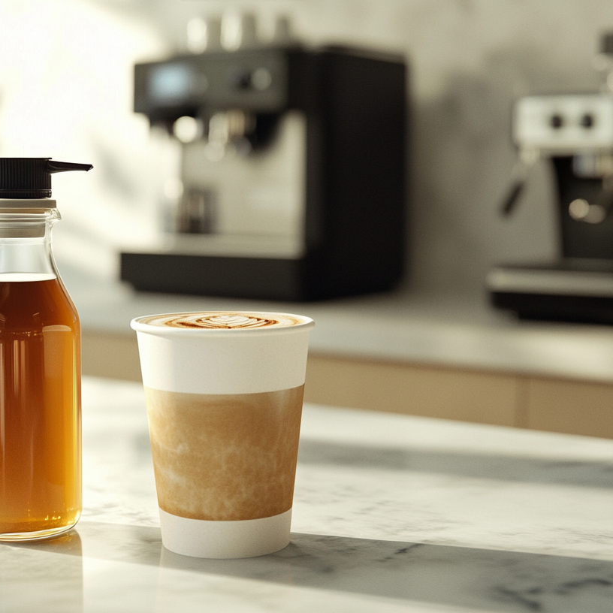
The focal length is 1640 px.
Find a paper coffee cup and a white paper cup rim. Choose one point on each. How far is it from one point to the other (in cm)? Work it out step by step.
Paper coffee cup: at (224, 427), depth ≈ 79.3 cm
White paper cup rim: at (220, 330), depth ≈ 78.5 cm
Offset across the image ≈ 4.7 cm
Depth offset = 79.3 - 78.5 = 0.8 cm
Total distance = √(offset across the image² + depth offset²) = √(4.7² + 0.8²) = 4.8 cm
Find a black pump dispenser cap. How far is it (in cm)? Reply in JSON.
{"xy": [20, 176], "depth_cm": 81.0}
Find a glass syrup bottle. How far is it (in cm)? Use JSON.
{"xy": [16, 361], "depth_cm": 81.4}
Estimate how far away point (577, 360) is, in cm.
183.1
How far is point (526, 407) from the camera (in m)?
1.858
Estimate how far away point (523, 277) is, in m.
1.981
